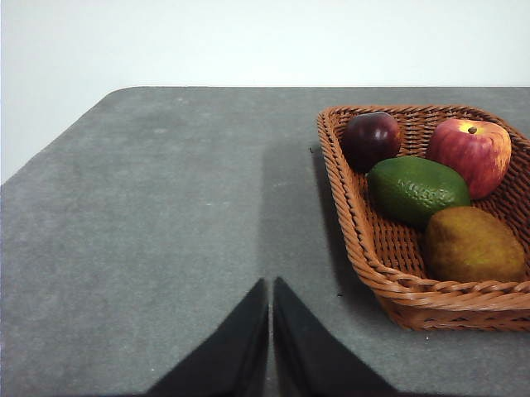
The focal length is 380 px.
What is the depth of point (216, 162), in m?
0.448
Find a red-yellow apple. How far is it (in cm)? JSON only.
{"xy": [469, 153], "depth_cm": 32.5}
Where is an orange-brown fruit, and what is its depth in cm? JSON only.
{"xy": [474, 246], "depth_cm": 23.8}
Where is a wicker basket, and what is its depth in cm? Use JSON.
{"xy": [364, 240], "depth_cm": 22.9}
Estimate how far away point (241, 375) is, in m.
0.075
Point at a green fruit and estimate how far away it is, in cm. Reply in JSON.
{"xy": [416, 190], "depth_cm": 30.0}
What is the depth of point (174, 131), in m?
0.529
